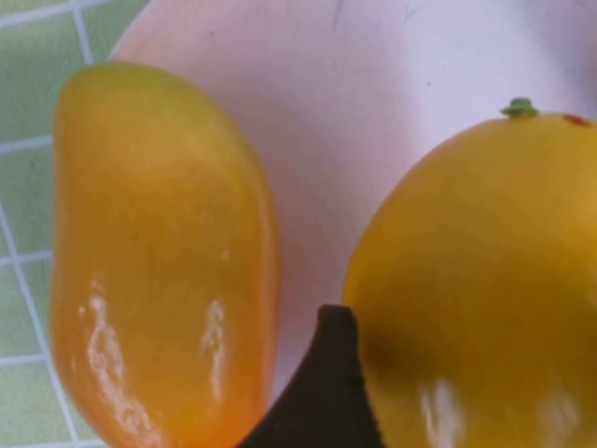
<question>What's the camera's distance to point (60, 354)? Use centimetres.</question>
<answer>15.1 centimeters</answer>
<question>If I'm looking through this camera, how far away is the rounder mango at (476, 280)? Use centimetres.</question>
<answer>8.9 centimeters</answer>
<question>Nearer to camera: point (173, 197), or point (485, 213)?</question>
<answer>point (485, 213)</answer>
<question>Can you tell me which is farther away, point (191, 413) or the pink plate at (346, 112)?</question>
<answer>the pink plate at (346, 112)</answer>
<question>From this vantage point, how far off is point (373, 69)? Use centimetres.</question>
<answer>17.6 centimeters</answer>
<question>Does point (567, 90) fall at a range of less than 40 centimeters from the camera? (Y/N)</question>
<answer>Y</answer>
